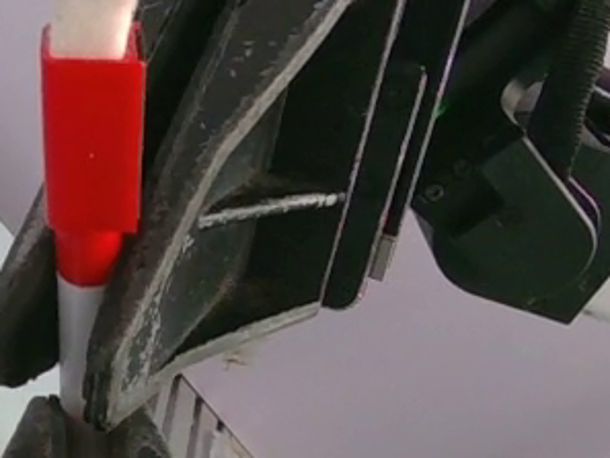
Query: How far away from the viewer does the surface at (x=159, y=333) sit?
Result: 135 millimetres
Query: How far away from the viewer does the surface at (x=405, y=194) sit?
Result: 187 millimetres
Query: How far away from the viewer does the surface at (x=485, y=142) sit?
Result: 261 millimetres
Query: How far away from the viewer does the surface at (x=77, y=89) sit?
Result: 100 millimetres
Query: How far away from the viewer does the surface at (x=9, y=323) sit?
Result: 112 millimetres
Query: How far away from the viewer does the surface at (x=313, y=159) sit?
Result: 172 millimetres
